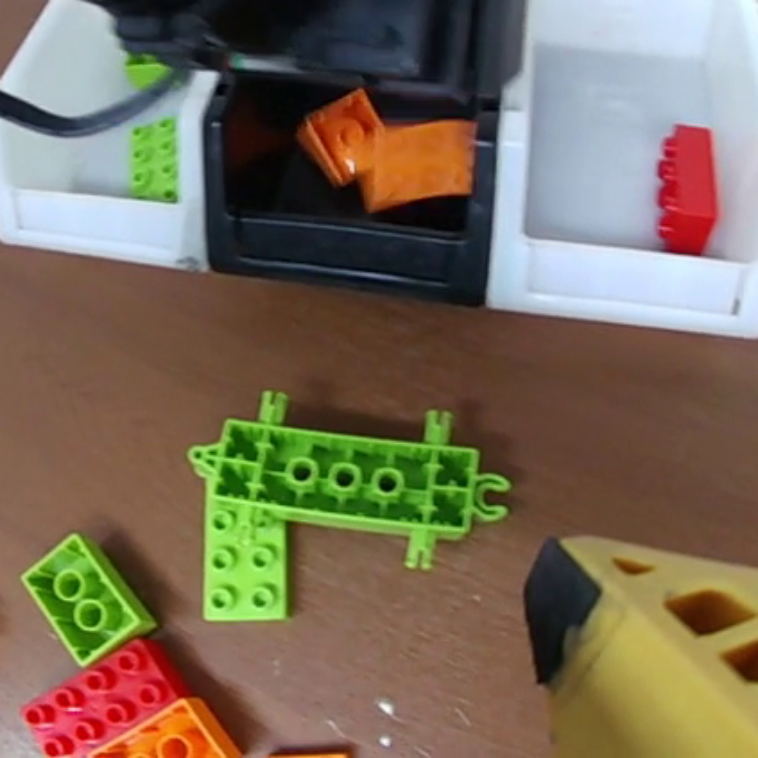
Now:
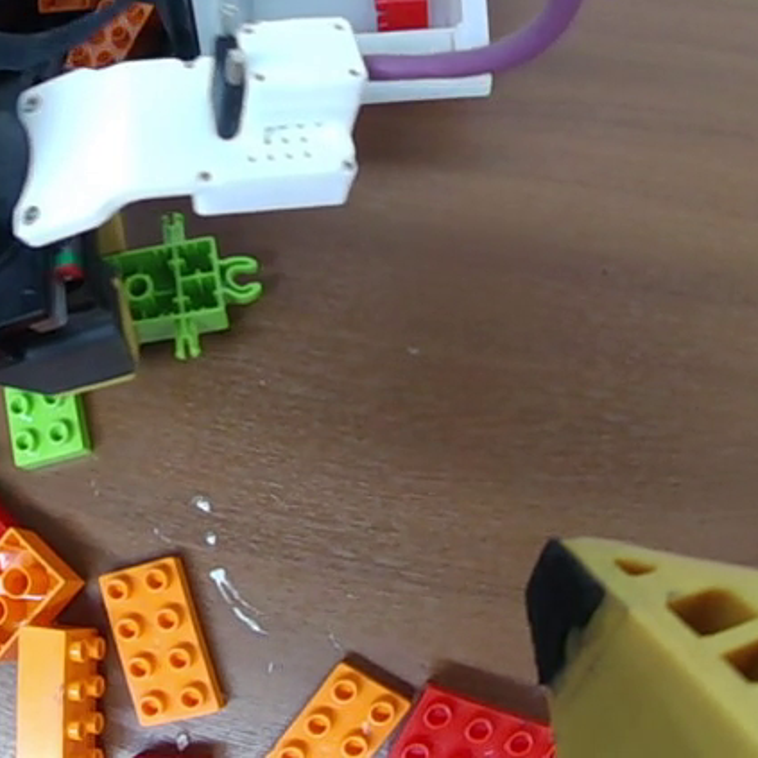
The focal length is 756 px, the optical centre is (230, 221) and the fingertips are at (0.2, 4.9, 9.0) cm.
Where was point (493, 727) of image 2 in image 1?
out of view
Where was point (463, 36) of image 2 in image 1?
[754, 277]
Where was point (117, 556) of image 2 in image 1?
[283, 738]
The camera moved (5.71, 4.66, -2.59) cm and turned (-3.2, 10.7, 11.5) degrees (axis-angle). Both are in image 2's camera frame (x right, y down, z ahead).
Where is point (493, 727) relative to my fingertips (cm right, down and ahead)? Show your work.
In image 1: out of view, so can't triangulate
Depth ≈ 19.3 cm
Right of the camera ≈ 8.8 cm
Down from the camera ≈ 16.9 cm
Offset = (right, down, depth) − fingertips = (8.8, 16.9, 19.3) − (0.2, 4.9, 9.0) = (8.6, 12.0, 10.3) cm
Between the fingers? no
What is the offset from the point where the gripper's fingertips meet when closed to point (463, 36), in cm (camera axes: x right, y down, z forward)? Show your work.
In image 1: (754, 277)
Lens distortion: small
Without the rotation = (754, 277) rotated by (3.2, -10.7, -11.5) degrees = (565, 150)
Disparity in y = 150 − 36 = 114 px
Pixels from centre = 150 − 221 = -71 px
Depth = (focal length × move down − pixels from centre × move ahead) / disparity = (756 × 4.66 − (-71) × (-2.59)) / 114 = (3522.96 − 183.89) / 114 = 3339.07 / 114 = 29.3 cm
Right of the camera ≈ 9.6 cm
Down from the camera ≈ -7.6 cm
Offset = (right, down, depth) − fingertips = (9.6, -7.6, 29.3) − (0.2, 4.9, 9.0) = (9.4, -12.5, 20.3) cm
Between the fingers? no
